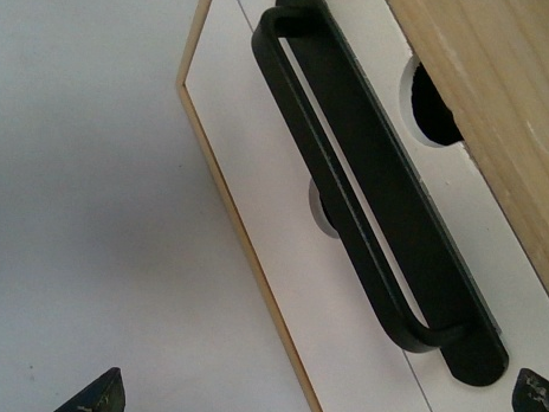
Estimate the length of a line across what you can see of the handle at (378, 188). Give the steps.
Actual size ≈ 4.0 cm
Edge pixels: (329, 214), (414, 170)
Apparent size = sqrt((414 - 329)^2 + (214 - 170)^2) = 96 px
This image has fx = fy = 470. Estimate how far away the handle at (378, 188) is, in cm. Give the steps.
Depth = focal length * actual size / apparent size = 470 * 4.0 / 96 = 19.6 cm
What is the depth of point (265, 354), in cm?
32.6
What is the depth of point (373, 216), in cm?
19.9
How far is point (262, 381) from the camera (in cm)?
31.8
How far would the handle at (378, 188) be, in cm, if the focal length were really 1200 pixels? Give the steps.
Depth = focal length * actual size / apparent size = 1200 * 4.0 / 96 = 50.0 cm
